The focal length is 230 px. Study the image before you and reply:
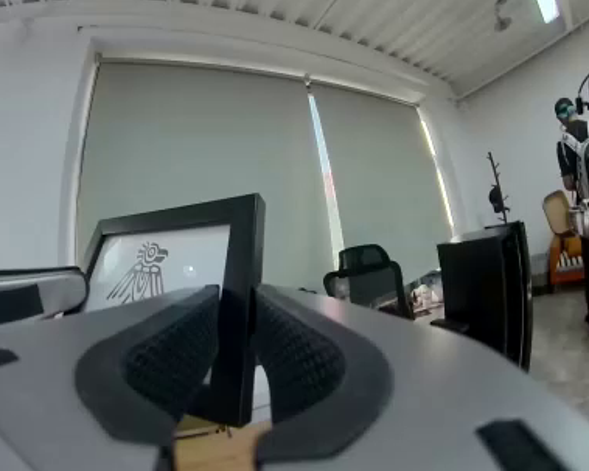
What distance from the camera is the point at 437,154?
2862 millimetres

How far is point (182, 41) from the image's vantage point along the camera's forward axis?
1169 millimetres

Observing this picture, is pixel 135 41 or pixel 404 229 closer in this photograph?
pixel 135 41

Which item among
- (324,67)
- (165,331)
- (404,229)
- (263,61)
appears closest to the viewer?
(165,331)

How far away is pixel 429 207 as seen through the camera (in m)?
2.67

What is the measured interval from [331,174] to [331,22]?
1412 mm

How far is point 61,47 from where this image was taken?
721mm

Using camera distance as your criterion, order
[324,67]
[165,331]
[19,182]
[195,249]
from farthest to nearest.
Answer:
[324,67]
[19,182]
[195,249]
[165,331]

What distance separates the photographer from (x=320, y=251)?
1.88 metres

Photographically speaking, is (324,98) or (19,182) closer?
(19,182)

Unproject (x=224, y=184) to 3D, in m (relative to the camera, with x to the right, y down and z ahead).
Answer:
(-0.464, -0.336, 1.507)

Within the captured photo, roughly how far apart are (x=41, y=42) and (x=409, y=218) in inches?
139.36

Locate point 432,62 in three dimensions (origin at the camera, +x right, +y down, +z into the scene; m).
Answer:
(1.943, -2.057, 2.445)

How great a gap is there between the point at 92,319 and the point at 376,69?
2884 millimetres

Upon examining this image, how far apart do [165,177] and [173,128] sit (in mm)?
368

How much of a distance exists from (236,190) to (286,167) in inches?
17.83

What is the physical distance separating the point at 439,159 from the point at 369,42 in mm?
1712

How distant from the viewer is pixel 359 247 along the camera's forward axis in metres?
1.68

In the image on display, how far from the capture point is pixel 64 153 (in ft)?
2.71

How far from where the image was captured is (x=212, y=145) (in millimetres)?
1466

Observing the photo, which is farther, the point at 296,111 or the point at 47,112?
the point at 296,111

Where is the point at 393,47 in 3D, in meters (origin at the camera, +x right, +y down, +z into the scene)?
(1.237, -1.968, 2.085)

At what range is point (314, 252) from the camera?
1845mm
